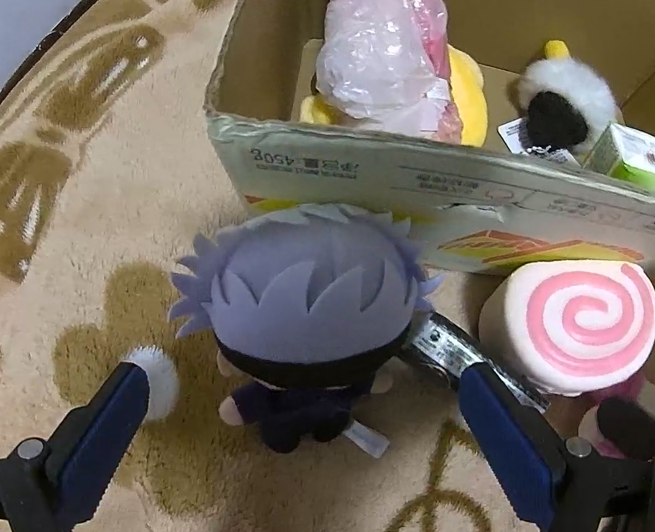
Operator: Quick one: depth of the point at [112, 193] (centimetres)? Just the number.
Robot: 19.1
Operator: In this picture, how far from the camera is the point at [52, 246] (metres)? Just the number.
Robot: 0.181
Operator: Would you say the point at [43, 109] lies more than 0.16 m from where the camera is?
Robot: yes
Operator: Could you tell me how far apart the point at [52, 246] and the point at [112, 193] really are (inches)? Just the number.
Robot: 1.9
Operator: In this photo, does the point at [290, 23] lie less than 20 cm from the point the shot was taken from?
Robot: yes
